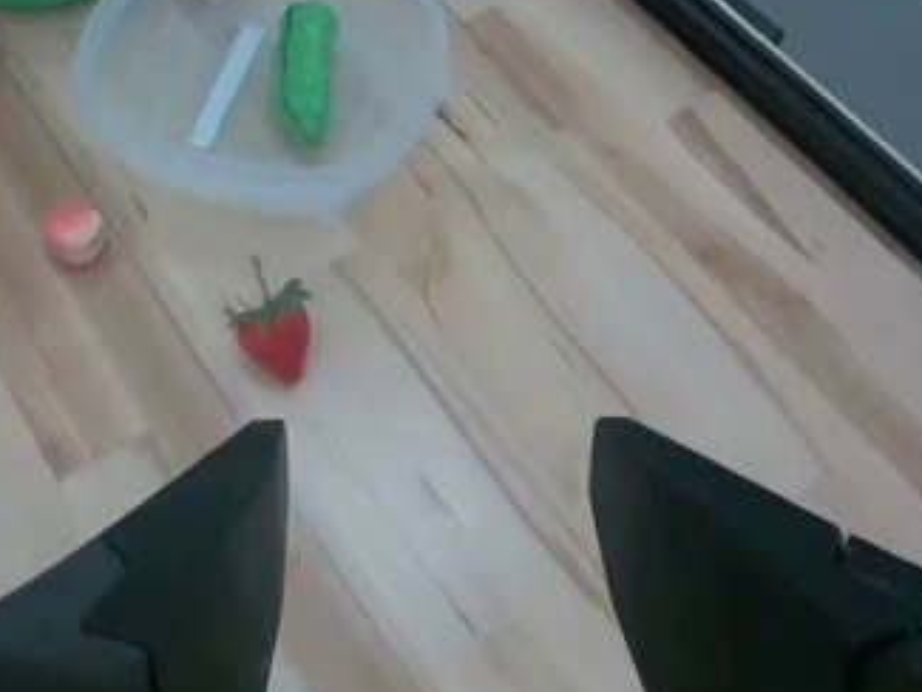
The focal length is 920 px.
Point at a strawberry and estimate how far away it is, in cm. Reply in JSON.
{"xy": [273, 327], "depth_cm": 39.8}
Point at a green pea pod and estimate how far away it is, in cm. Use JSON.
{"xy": [310, 21], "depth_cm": 47.6}
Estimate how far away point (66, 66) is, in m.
0.50
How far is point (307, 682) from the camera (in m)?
0.35
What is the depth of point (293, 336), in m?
0.40
